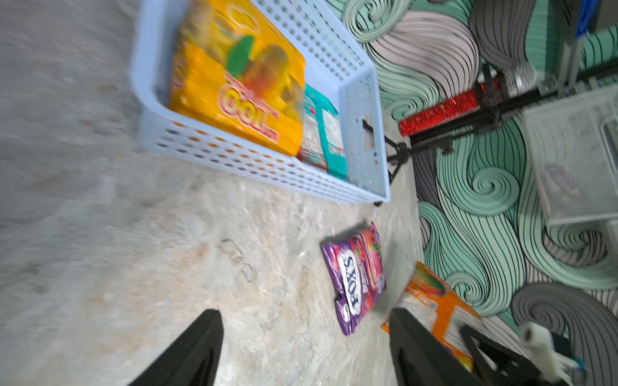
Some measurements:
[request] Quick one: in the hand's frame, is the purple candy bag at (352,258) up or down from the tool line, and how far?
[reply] Down: 15.4 cm.
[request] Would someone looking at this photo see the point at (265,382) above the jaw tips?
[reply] No.
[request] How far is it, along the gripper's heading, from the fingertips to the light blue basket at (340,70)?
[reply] ~40.5 cm.
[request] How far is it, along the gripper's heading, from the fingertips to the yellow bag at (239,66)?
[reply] ~17.7 cm.
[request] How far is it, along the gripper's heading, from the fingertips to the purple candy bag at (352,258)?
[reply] ~20.8 cm.
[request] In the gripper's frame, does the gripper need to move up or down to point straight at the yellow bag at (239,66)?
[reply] Up.
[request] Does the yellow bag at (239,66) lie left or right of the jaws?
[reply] Left.
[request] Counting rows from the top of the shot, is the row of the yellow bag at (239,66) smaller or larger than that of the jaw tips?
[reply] Smaller.
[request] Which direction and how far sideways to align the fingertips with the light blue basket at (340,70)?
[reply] Right: 6.6 cm.
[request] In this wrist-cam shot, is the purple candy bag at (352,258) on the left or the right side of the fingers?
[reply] Right.
